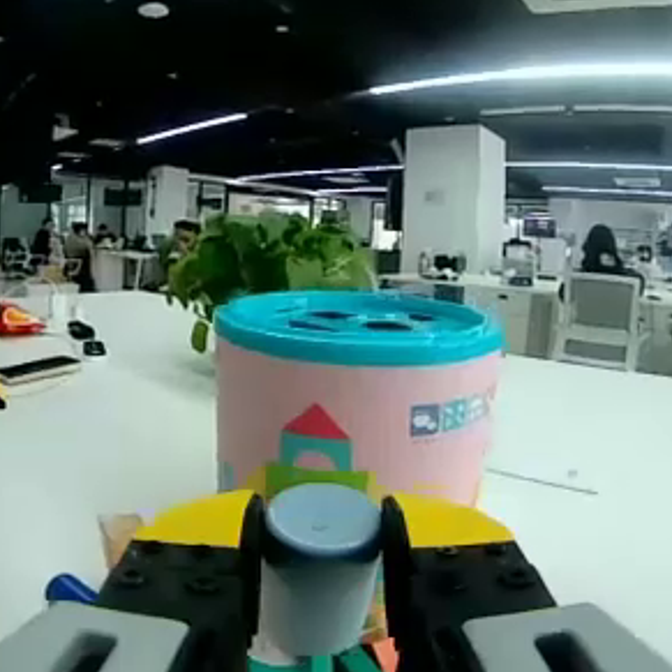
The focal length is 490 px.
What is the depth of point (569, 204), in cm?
529.1
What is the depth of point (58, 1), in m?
2.825
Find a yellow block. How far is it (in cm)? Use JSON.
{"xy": [437, 523], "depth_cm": 8.9}
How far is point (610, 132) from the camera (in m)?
4.848
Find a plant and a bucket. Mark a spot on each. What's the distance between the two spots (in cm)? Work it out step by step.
Plant: pixel (273, 250), depth ≈ 77.1 cm
Bucket: pixel (361, 389), depth ≈ 24.7 cm
Offset in the image plane ≈ 12.9 cm
Depth offset = 77.1 - 24.7 = 52.4 cm
Distance = √(offset in the image plane² + depth offset²) = √(12.9² + 52.4²) = 54.0 cm
